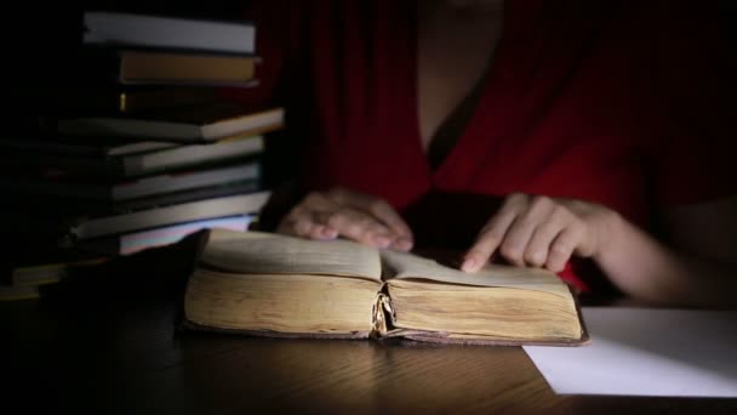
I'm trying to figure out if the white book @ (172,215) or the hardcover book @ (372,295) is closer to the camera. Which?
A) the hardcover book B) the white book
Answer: A) the hardcover book
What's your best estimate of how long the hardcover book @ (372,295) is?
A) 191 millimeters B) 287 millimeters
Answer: B) 287 millimeters
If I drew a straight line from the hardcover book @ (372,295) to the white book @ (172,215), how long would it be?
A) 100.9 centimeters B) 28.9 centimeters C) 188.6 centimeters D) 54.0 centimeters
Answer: B) 28.9 centimeters
